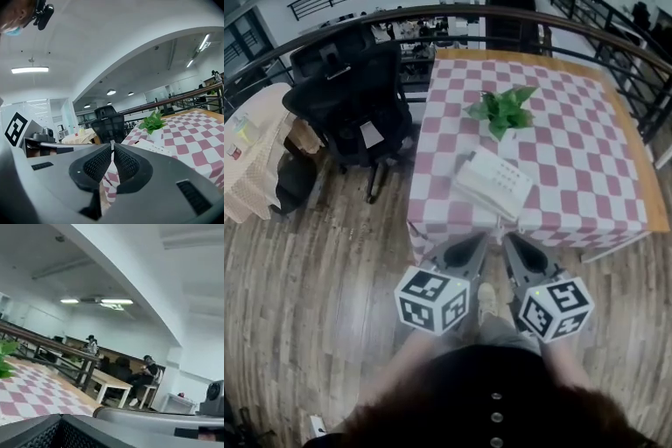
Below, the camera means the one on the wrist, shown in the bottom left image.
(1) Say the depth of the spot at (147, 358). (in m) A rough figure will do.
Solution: 4.6
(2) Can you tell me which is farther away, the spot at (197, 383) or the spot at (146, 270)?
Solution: spot at (197, 383)
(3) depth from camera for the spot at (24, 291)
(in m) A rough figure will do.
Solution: 4.7
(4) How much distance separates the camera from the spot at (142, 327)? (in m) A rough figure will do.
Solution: 5.4
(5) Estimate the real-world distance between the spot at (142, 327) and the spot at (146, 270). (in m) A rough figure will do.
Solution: 3.0
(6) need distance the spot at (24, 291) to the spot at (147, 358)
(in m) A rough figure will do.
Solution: 4.6
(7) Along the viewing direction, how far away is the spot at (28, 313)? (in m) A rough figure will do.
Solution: 4.9
